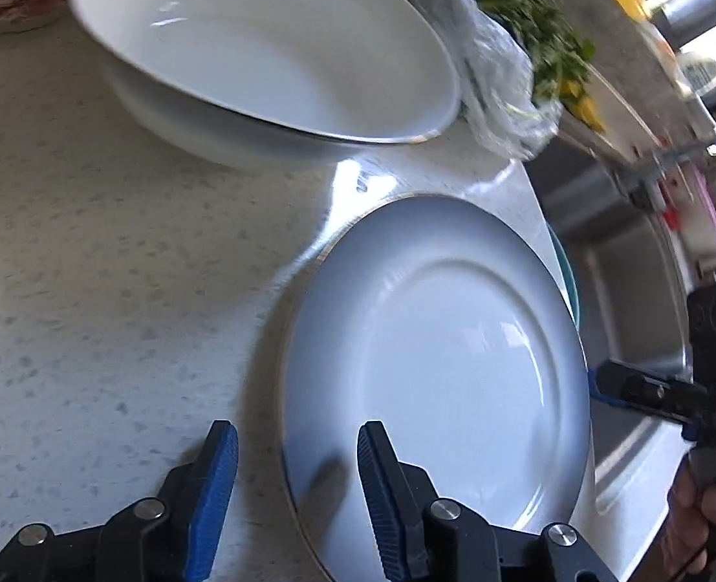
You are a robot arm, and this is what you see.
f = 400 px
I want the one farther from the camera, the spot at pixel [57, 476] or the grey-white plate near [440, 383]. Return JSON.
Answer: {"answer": "grey-white plate near [440, 383]"}
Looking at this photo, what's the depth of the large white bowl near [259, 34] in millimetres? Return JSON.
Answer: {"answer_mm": 173}
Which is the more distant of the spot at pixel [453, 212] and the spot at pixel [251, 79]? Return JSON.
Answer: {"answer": "spot at pixel [453, 212]"}
